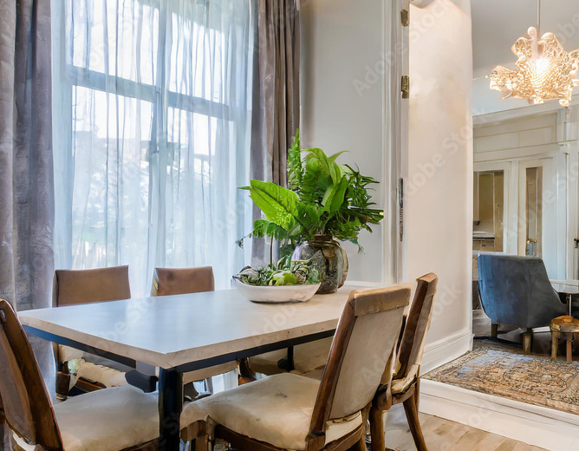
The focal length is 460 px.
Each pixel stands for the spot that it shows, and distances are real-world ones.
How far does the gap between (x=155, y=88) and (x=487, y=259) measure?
9.60ft

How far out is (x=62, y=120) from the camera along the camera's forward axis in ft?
7.47

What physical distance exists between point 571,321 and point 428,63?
7.51 feet

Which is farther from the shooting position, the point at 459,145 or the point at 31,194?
the point at 459,145

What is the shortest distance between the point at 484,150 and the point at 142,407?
20.4 ft

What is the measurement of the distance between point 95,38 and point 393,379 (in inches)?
82.5

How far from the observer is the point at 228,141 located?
289cm

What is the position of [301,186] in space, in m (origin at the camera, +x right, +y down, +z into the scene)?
(0.06, -0.18, 2.19)

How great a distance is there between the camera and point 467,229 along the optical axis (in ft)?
11.9

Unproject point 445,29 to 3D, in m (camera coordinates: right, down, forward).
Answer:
(1.16, -1.45, 3.33)

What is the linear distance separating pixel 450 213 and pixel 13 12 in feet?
9.16

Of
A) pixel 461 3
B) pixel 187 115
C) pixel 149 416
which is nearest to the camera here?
pixel 149 416

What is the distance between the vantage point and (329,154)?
122 inches

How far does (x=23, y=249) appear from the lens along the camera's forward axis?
6.95 feet

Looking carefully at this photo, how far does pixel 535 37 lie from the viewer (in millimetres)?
3748

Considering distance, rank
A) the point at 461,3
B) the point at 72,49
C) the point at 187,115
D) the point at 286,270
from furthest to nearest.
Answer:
the point at 461,3, the point at 187,115, the point at 72,49, the point at 286,270

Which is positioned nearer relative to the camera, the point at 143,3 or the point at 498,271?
the point at 143,3

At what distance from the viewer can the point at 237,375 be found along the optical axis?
2238 mm

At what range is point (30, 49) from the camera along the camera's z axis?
6.98 feet

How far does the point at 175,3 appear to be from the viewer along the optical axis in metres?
2.67

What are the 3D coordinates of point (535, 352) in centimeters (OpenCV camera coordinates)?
(209, 108, 371)

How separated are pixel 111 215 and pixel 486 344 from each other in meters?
3.26

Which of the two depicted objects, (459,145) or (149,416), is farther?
(459,145)
